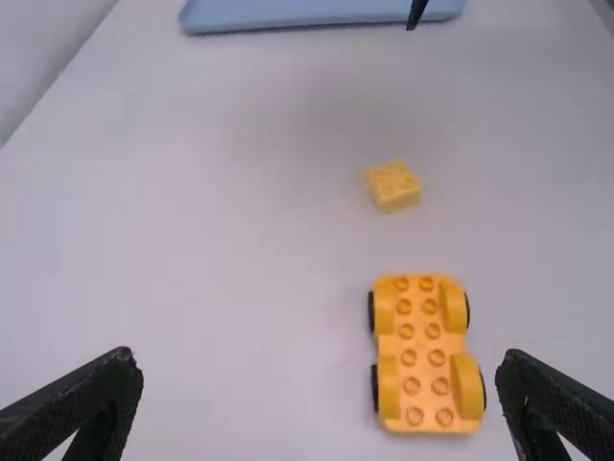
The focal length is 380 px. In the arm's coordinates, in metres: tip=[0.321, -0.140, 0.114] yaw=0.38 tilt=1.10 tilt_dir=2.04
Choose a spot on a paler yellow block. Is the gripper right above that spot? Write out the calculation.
Paler yellow block: at (427, 383)
Going straight down, the gripper lands at: (364, 446)
Error right in the picture ≈ 0.039 m
Error up in the picture ≈ 0.028 m
Picture right, in the arm's axes = (cos(yaw), sin(yaw)) = (cos(0.38), sin(0.38)) = (0.929, 0.371)
Picture up, in the arm's axes = (-sin(yaw), cos(yaw)) = (-0.371, 0.929)
Move = error right × picture right + error up × picture up = 0.039 × (0.929, 0.371) + 0.028 × (-0.371, 0.929) = (0.026, 0.040) m
Target = tip + move = (0.321, -0.140) + (0.026, 0.040) = (0.347, -0.100) m
Length of the move = √(0.026² + 0.040²) = 0.048 m
Lined up (within 0.02 m)? 0.048 ≥ 0.02, so no
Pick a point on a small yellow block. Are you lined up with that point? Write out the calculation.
Small yellow block: at (393, 186)
Going straight down, the gripper lands at: (364, 446)
Error right in the picture ≈ 0.039 m
Error up in the picture ≈ 0.175 m
Picture right, in the arm's axes = (cos(yaw), sin(yaw)) = (cos(0.38), sin(0.38)) = (0.929, 0.371)
Picture up, in the arm's axes = (-sin(yaw), cos(yaw)) = (-0.371, 0.929)
Move = error right × picture right + error up × picture up = 0.039 × (0.929, 0.371) + 0.175 × (-0.371, 0.929) = (-0.029, 0.177) m
Target = tip + move = (0.321, -0.140) + (-0.029, 0.177) = (0.292, 0.037) m
Length of the move = √((-0.029)² + 0.177²) = 0.179 m
Lined up (within 0.02 m)? 0.179 ≥ 0.02, so no
